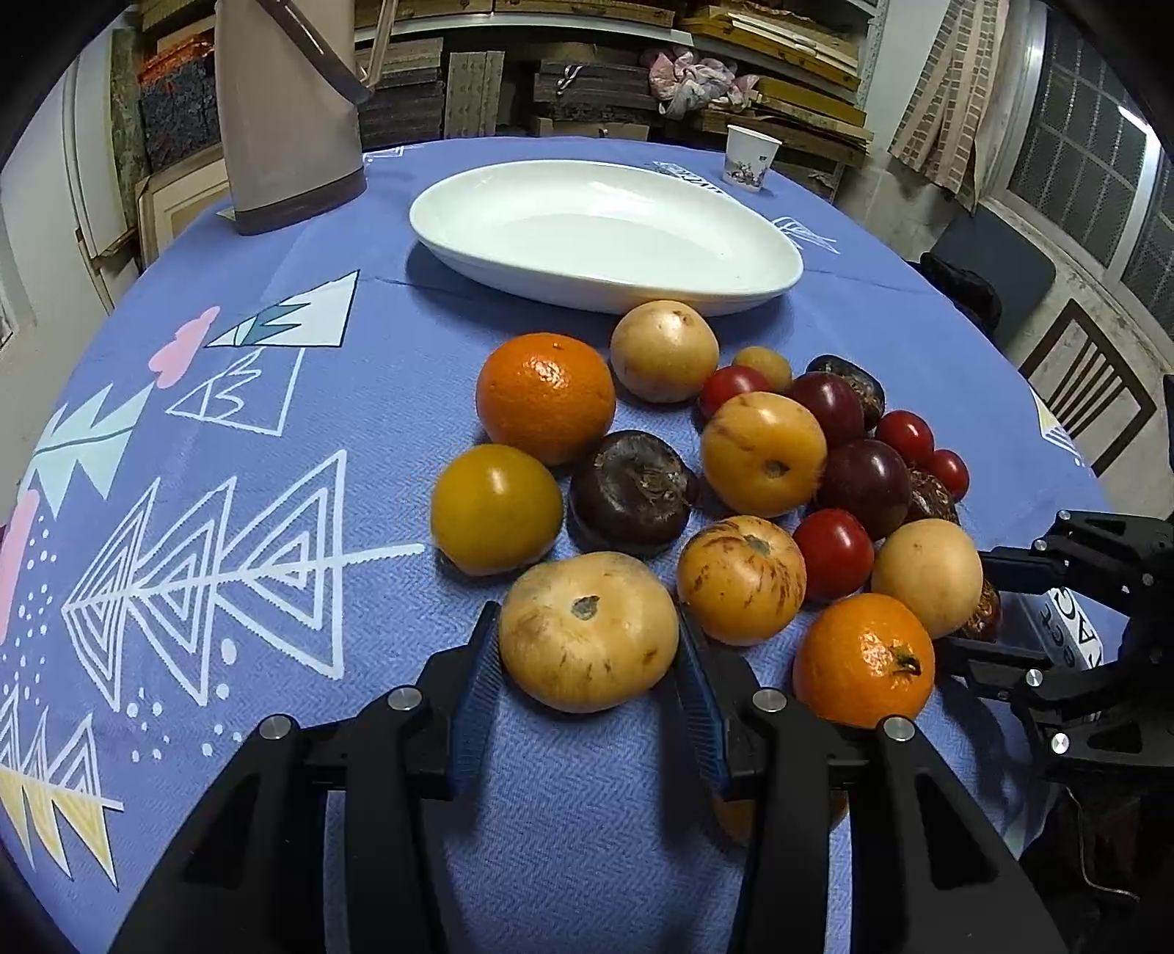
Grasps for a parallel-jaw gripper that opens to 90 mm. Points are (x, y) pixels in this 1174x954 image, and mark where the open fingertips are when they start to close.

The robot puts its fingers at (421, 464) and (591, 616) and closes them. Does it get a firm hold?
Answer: Yes

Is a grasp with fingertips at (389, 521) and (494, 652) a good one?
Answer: No

